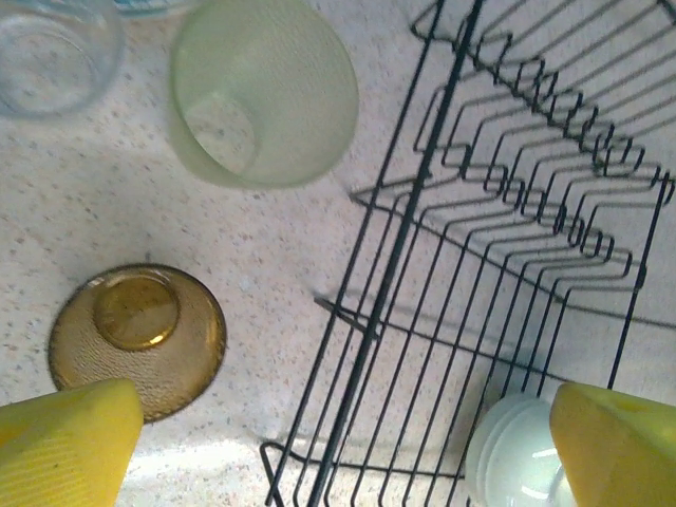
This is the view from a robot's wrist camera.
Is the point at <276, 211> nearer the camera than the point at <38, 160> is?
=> nope
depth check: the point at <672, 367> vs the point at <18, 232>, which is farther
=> the point at <672, 367>
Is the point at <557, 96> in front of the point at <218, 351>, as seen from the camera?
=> nope
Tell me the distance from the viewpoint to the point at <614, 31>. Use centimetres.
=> ~44.8 cm
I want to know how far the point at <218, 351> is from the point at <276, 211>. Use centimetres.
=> ~11.8 cm
